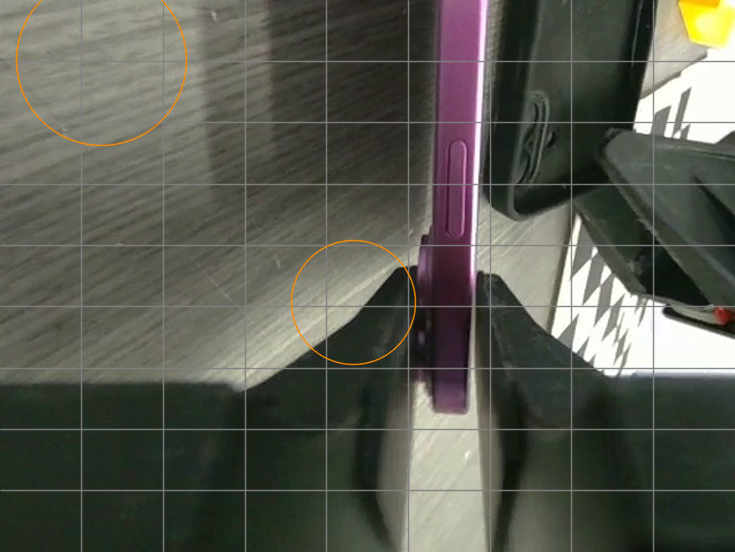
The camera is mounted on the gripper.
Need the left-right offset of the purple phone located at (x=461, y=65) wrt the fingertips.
My estimate is 0.4 cm to the right.

